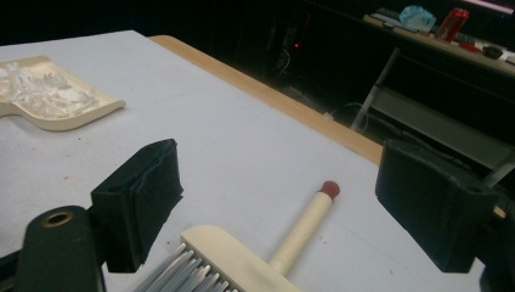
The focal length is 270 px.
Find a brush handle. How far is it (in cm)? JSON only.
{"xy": [283, 258], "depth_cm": 23.5}
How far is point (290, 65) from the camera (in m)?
2.008
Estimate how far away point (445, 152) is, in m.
1.699
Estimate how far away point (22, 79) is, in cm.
33.0
